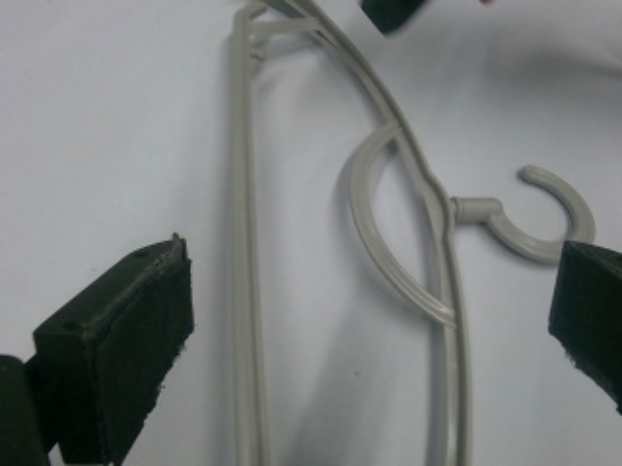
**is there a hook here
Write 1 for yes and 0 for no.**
1

